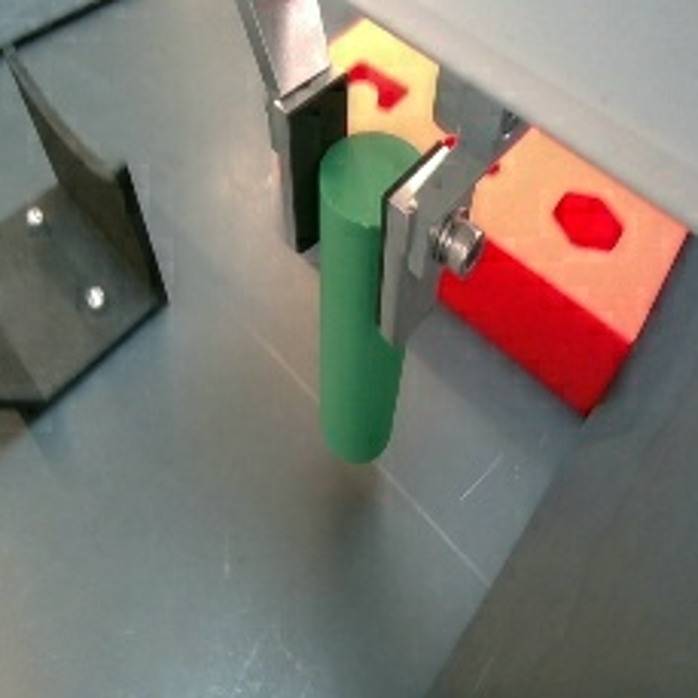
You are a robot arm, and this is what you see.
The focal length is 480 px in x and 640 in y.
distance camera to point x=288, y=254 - 0.302 meters
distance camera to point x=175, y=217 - 0.316 meters
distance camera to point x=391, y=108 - 0.312 meters
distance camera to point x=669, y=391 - 0.221 meters
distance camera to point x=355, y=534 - 0.220 meters
